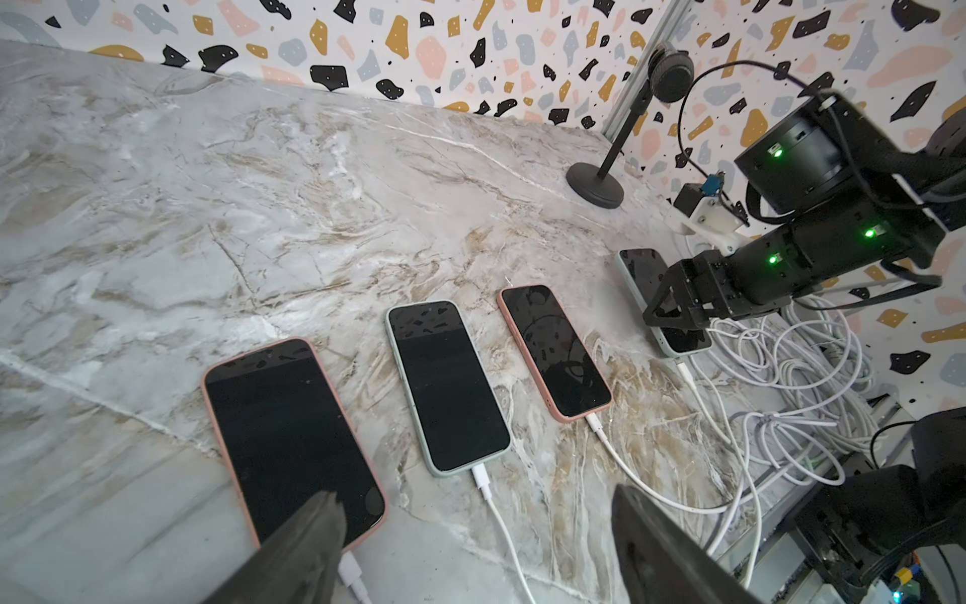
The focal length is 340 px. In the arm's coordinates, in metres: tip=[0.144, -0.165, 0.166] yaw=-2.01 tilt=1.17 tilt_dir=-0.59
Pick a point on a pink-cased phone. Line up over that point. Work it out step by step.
Pink-cased phone: pixel (561, 418)
Going straight down, the gripper lands at: (394, 558)
Offset right in the picture ≈ 0.132 m
Offset up in the picture ≈ 0.100 m
Picture right, in the arm's axes = (cos(yaw), sin(yaw)) = (cos(-2.01), sin(-2.01)) = (-0.425, -0.905)
Picture up, in the arm's axes = (-sin(yaw), cos(yaw)) = (0.905, -0.425)
Move = offset right × picture right + offset up × picture up = 0.132 × (-0.425, -0.905) + 0.100 × (0.905, -0.425) = (0.034, -0.162) m
New position = tip + move = (0.144, -0.165) + (0.034, -0.162) = (0.178, -0.327) m
Length of the move = √(0.034² + (-0.162)²) = 0.166 m
Lined up to begin with (within 0.02 m)? 0.166 ≥ 0.02, so no
